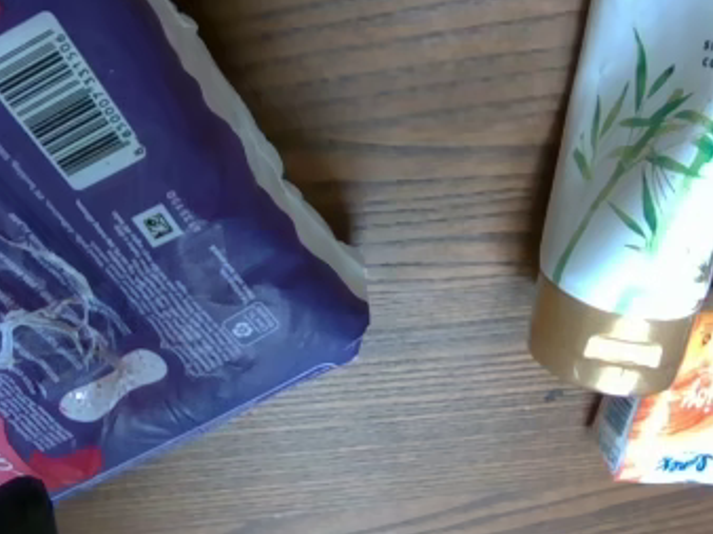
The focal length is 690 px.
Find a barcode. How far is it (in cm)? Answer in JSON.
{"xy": [32, 68], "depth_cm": 13.2}
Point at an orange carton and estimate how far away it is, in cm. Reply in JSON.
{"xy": [676, 433], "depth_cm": 24.6}
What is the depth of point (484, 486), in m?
0.29
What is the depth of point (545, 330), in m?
0.21
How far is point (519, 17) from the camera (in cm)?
19.4
